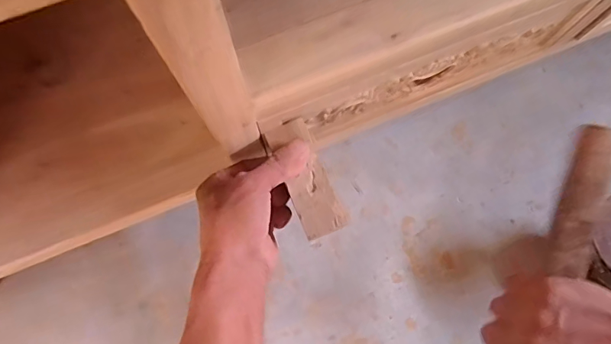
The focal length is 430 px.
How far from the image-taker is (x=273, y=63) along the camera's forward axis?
12.79 inches

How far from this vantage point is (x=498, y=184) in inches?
22.39

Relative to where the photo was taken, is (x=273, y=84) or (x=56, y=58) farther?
(x=56, y=58)

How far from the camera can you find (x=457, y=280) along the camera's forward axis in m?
0.54

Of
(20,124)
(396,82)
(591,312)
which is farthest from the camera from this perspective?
(20,124)

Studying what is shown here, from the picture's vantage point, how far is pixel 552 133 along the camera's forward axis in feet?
1.93

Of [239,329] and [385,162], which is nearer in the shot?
[239,329]

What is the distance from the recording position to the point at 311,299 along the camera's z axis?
0.53 metres

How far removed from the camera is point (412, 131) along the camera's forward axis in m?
0.58

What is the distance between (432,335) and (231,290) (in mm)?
315

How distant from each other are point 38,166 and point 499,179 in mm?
569

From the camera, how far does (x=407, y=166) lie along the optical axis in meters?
0.57

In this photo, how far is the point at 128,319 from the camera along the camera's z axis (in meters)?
0.53

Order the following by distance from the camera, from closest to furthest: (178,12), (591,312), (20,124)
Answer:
(178,12) → (591,312) → (20,124)

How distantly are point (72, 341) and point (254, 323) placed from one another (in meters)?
0.33

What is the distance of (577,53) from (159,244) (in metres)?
0.63

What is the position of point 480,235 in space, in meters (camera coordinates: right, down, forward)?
(0.224, 0.082, 0.552)

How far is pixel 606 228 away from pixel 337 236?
0.29 metres

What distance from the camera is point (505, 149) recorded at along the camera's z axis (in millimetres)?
580

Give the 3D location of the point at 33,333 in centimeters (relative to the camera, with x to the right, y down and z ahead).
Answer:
(-33.6, 19.9, 52.9)

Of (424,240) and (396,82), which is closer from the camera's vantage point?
(396,82)

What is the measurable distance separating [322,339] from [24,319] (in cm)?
37.1

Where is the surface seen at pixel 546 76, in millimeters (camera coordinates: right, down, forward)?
(336, -134, 599)
